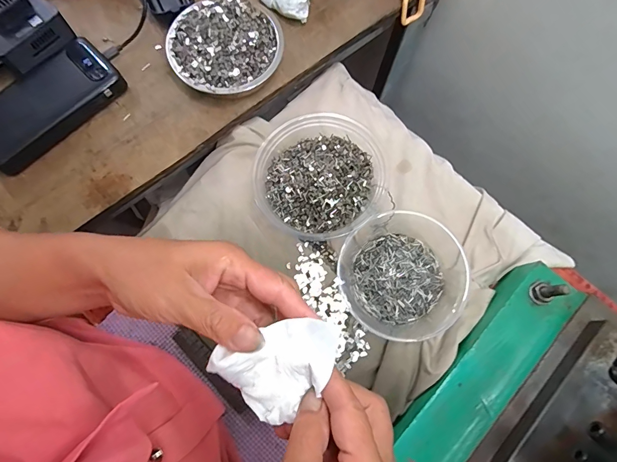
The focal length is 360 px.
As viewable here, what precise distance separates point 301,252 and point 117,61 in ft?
0.992

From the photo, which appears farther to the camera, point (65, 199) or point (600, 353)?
point (65, 199)

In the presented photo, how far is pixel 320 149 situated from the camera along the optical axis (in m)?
0.388

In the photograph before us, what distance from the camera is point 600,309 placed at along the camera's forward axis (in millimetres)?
322

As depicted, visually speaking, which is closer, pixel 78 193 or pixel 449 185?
pixel 78 193

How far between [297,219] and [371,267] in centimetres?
9.0

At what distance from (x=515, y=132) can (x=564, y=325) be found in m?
0.367

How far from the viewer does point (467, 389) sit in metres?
0.315

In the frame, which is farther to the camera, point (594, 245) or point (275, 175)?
point (594, 245)

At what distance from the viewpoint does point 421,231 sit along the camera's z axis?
405mm

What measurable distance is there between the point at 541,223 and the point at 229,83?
53.9cm

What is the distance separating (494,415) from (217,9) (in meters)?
0.474

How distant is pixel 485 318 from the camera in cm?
34.6

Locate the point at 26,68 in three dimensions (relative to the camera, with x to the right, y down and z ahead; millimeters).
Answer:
(-294, -170, 379)

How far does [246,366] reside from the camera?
20.1cm

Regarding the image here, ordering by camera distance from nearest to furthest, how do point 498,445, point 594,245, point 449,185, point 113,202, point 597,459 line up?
point 597,459 → point 498,445 → point 113,202 → point 449,185 → point 594,245

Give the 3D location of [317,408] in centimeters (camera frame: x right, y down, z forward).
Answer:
(0.5, 10.0, 20.5)

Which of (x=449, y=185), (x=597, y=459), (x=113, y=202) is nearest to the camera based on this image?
(x=597, y=459)

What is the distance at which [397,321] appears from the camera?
13.99 inches

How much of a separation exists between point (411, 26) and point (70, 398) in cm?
55.5

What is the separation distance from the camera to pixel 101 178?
377 millimetres

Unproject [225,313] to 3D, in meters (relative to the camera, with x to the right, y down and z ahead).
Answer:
(-0.046, 0.045, 0.201)

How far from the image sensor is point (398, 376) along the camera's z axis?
33.0 centimetres
